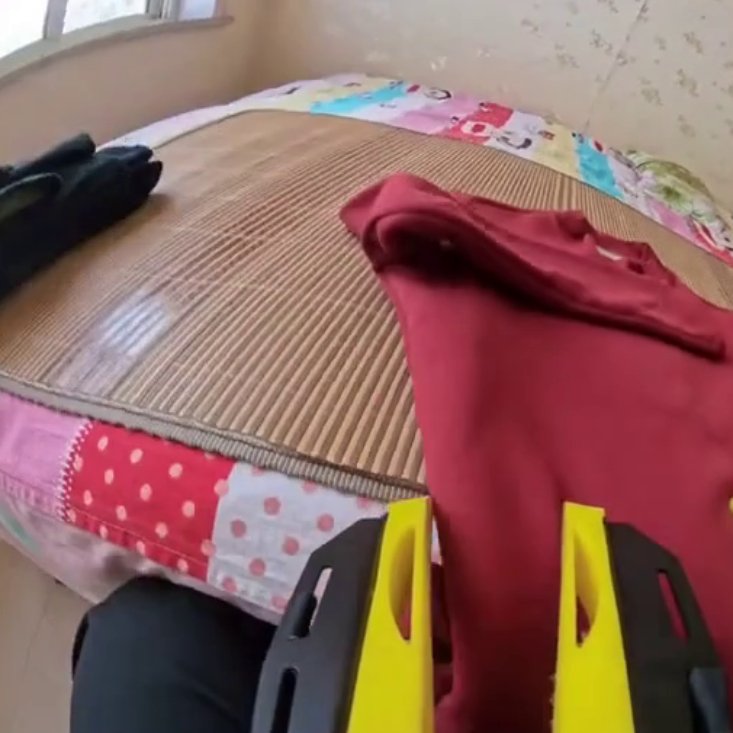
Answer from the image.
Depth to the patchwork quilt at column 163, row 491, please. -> About 20.3 centimetres
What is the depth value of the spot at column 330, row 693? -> About 6.0 centimetres
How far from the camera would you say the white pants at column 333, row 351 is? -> I'd need a view that shows the white pants, and this one doesn't.
